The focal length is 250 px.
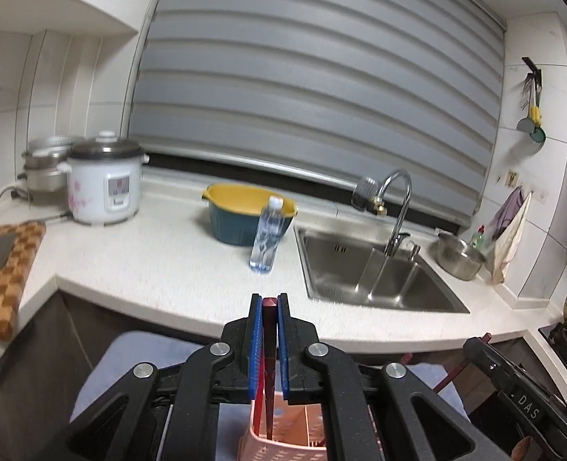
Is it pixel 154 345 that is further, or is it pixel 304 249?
pixel 304 249

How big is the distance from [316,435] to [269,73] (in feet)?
3.26

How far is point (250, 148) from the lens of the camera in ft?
2.92

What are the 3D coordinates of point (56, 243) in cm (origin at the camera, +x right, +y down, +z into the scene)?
(-56.5, 3.0, 43.4)

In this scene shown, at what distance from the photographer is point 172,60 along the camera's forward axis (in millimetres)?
720

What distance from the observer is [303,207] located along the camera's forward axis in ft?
3.14

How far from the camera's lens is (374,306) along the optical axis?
55.7 cm

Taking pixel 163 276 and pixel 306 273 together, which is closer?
pixel 163 276

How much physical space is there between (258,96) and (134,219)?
597 mm

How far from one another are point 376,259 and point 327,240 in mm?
222

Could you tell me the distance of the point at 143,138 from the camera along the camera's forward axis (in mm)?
831

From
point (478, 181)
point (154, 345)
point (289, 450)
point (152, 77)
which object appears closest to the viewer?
point (289, 450)

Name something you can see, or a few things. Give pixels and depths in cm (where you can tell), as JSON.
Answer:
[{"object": "rice cooker", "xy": [106, 182], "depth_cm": 51.5}, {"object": "steel bowl", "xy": [460, 255], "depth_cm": 82.1}, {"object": "blue cloth", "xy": [134, 362]}, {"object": "yellow-and-teal basin", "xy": [248, 211]}, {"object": "pink perforated utensil basket", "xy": [285, 455]}, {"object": "steel sink", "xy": [375, 272], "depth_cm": 94.8}]

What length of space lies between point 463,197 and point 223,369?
1.33 meters

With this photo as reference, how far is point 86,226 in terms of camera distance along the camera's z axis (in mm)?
544

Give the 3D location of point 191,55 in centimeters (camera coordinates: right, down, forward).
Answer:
(-33.0, -65.8, 72.2)

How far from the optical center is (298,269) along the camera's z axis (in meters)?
0.64

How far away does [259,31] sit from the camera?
0.71m
